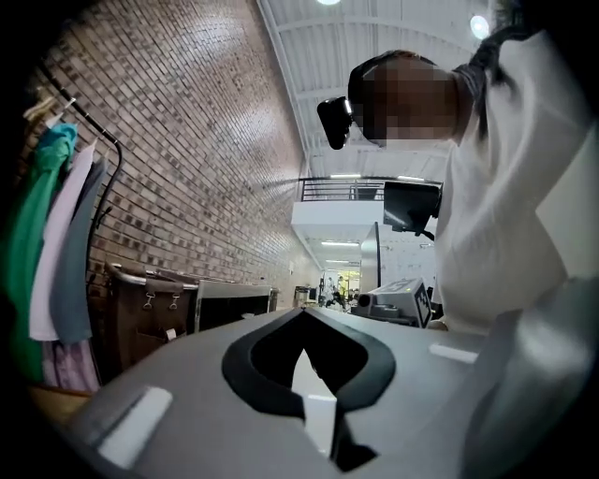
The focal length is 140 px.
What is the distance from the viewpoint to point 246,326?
2.86 inches

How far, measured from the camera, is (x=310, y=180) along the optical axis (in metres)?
3.562

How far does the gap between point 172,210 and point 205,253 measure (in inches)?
17.32

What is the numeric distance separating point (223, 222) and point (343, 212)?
7.737ft

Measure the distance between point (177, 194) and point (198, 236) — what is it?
1.204 ft

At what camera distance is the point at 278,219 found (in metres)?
2.506

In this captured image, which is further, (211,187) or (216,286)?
(211,187)

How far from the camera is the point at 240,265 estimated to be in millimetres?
1531

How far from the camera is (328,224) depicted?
9.702 ft

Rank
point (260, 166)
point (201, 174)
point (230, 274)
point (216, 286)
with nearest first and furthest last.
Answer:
point (216, 286), point (201, 174), point (230, 274), point (260, 166)

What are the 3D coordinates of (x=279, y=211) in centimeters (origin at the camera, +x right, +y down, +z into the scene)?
(-38.6, -49.5, 251.8)

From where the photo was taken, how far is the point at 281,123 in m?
2.332

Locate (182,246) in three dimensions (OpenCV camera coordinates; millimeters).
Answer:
(-858, 55, 856)

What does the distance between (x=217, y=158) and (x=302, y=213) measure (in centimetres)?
217.6

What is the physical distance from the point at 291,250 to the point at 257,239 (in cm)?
149.7

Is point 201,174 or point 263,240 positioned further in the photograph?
point 263,240

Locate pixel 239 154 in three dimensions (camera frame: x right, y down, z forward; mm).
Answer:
(-691, -950, 1378)

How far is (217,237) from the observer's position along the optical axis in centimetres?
120.2

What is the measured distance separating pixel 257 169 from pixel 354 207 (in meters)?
2.055

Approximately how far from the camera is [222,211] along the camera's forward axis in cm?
123.9

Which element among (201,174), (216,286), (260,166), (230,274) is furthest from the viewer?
(260,166)

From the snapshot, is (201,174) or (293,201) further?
(293,201)

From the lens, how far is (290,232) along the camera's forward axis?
10.519ft
